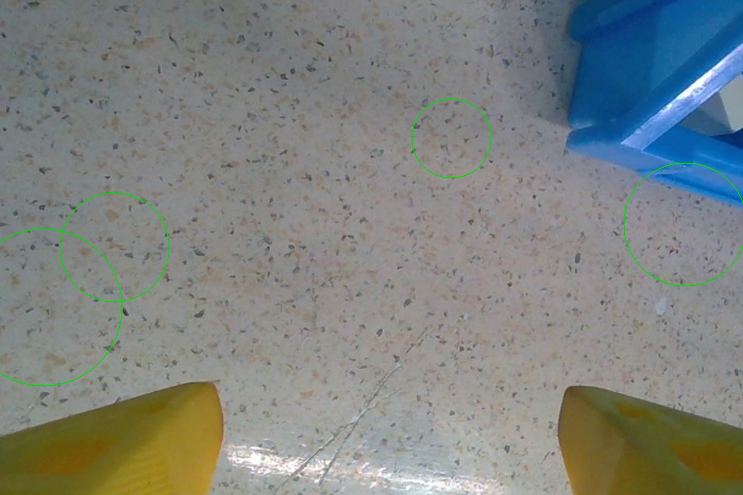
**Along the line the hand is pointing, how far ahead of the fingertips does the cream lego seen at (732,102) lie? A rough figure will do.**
~6 in

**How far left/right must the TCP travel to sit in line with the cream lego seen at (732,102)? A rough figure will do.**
right: 6 in

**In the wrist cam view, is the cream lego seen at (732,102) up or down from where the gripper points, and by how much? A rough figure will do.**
up: 1 in

